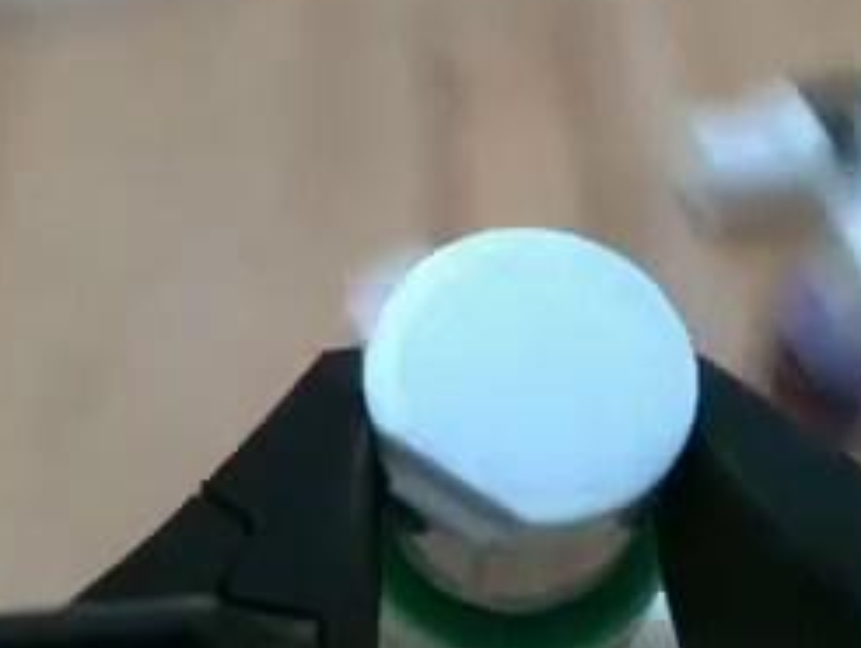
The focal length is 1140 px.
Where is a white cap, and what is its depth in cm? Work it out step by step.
Location: (533, 380)
Edge pixels: (375, 422), (688, 335)
Span in pixels = √((688 − 375)² + (422 − 335)²) = 325 px
Physical span ≈ 2.6 cm
Distance = focal length × physical span ÷ span in pixels = 1140 × 2.6 ÷ 325 = 9.1 cm
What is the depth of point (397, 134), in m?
0.383
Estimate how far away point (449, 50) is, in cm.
41.2
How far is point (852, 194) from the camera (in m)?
0.361
